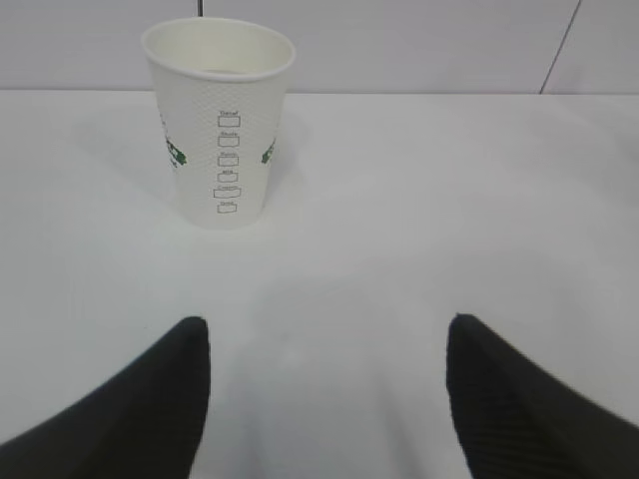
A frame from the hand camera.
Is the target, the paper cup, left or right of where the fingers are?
left

